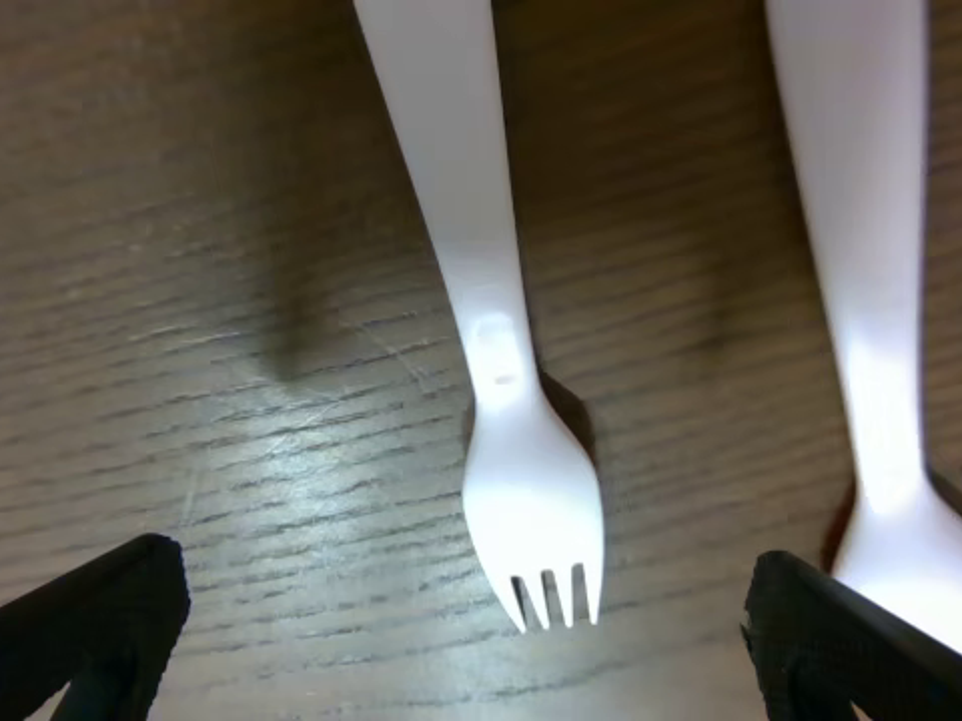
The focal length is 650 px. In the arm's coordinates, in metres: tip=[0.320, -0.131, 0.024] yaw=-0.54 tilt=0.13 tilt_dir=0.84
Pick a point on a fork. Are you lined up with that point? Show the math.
Fork: at (532, 491)
Going straight down, the gripper lands at: (457, 490)
Gap right in the image ~ 0.014 m
Gap up in the image ~ 0.002 m
Image right, in the arm's axes = (cos(yaw), sin(yaw)) = (cos(-0.54), sin(-0.54)) = (0.858, -0.514)
Image up, in the arm's axes = (-sin(yaw), cos(yaw)) = (0.514, 0.858)
Move = gap right * image right + gap up * image up = 0.014 * (0.858, -0.514) + 0.002 * (0.514, 0.858) = (0.013, -0.005) m
Goal = tip + move = (0.320, -0.131) + (0.013, -0.005) = (0.333, -0.136) m
Distance to move = sqrt(0.013**2 + (-0.005)**2) = 0.014 m
Lined up (within 0.02 m)? 0.014 < 0.02, so yes
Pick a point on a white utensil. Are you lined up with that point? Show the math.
White utensil: at (914, 559)
Going straight down, the gripper lands at: (457, 490)
Gap right in the image ~ 0.093 m
Gap up in the image ~ -0.015 m
Image right, in the arm's axes = (cos(yaw), sin(yaw)) = (cos(-0.54), sin(-0.54)) = (0.858, -0.514)
Image up, in the arm's axes = (-sin(yaw), cos(yaw)) = (0.514, 0.858)
Move = gap right * image right + gap up * image up = 0.093 * (0.858, -0.514) + (-0.015) * (0.514, 0.858) = (0.072, -0.061) m
Goal = tip + move = (0.320, -0.131) + (0.072, -0.061) = (0.392, -0.192) m
Distance to move = sqrt(0.072**2 + (-0.061)**2) = 0.094 m
Lined up (within 0.02 m)? 0.094 >= 0.02, so no
